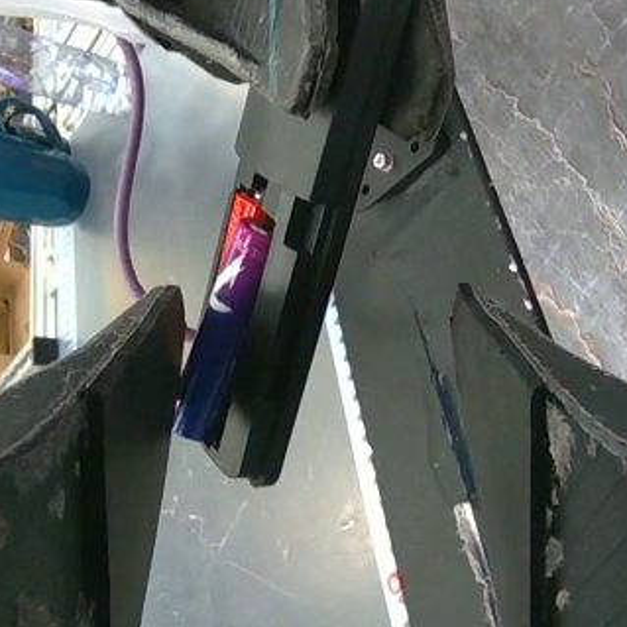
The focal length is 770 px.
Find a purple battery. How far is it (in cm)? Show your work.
Position in the image: (232, 301)
Edge pixels: (192, 439), (249, 225)
Span in the image = √((249 − 192)² + (439 − 225)²) = 221 px
Physical span ≈ 4.1 cm
Distance = focal length × physical span / span in the image = 770 × 4.1 / 221 = 14.3 cm
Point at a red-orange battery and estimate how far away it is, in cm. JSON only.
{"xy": [244, 213], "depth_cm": 14.4}
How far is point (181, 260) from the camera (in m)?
0.59
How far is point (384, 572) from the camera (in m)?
0.36
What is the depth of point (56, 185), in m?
0.74
